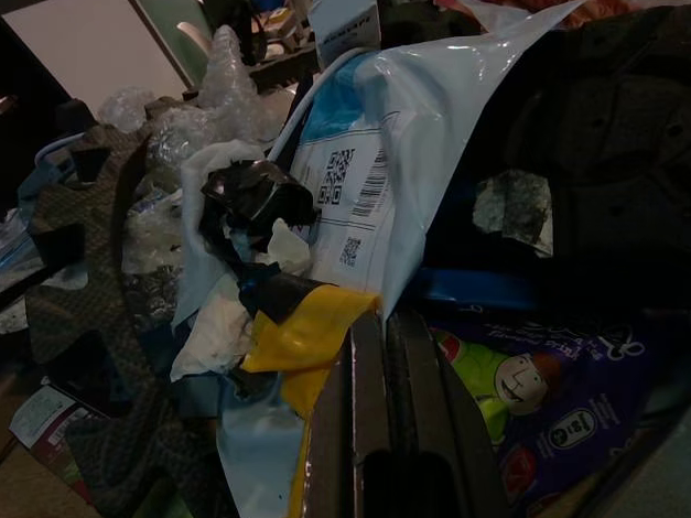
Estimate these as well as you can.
How far is the spot at 271,320 from me, looking through this camera?
A) 13 cm
B) 4 cm
C) 24 cm
D) 7 cm

A

Please estimate how far the spot at 126,376 lies from the spot at 279,483.
A) 9 cm
B) 19 cm

A

How far is the spot at 542,335 to the spot at 125,303?
A) 39 cm
B) 18 cm
C) 180 cm
D) 83 cm

B

